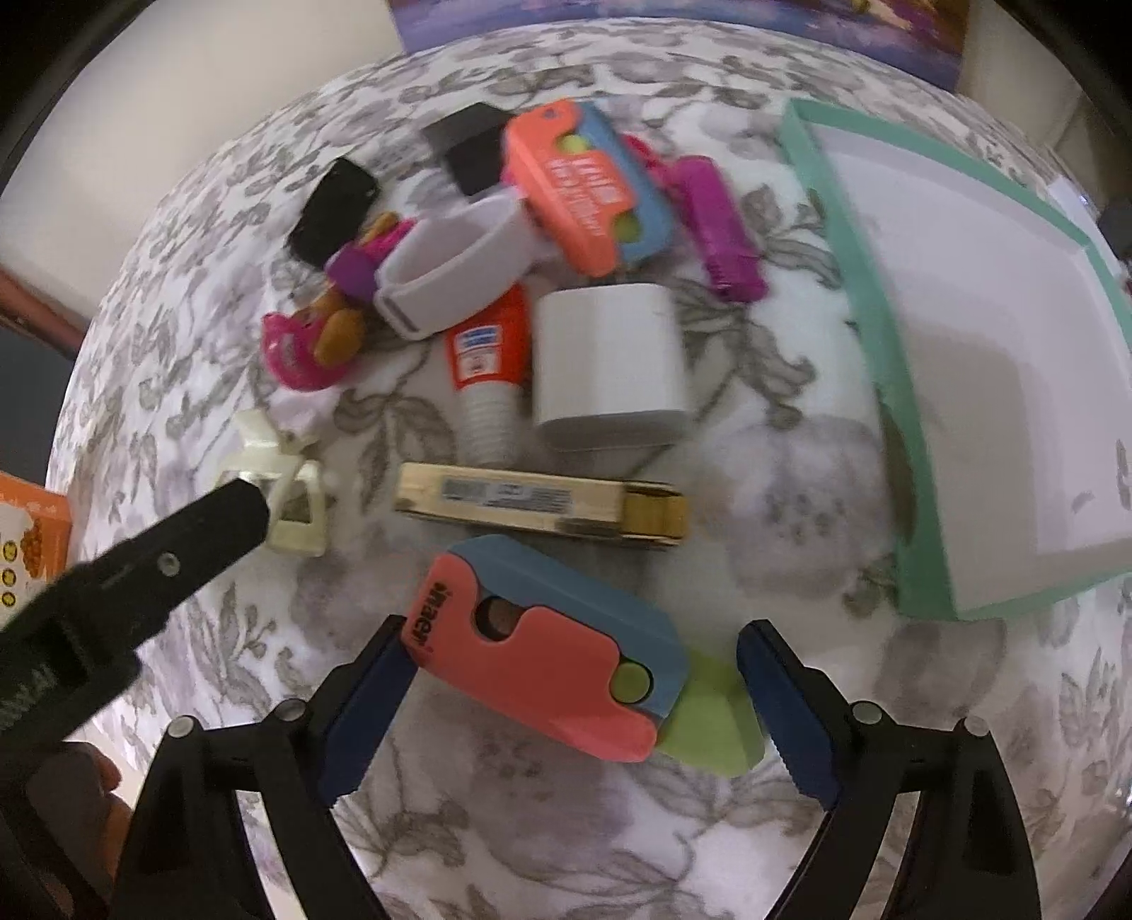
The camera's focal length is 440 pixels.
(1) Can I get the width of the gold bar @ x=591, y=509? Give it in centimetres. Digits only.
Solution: 1.5
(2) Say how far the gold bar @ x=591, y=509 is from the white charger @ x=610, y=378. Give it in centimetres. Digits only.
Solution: 3.4
